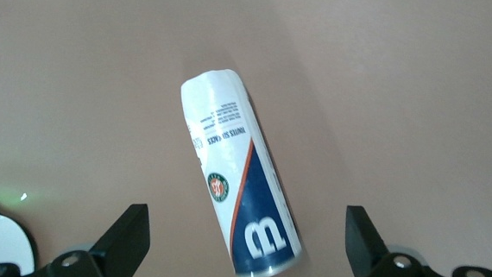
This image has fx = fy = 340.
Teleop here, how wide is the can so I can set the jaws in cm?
About 6.9 cm.
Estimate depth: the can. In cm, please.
About 32.5 cm.
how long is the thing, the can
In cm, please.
About 21.1 cm.
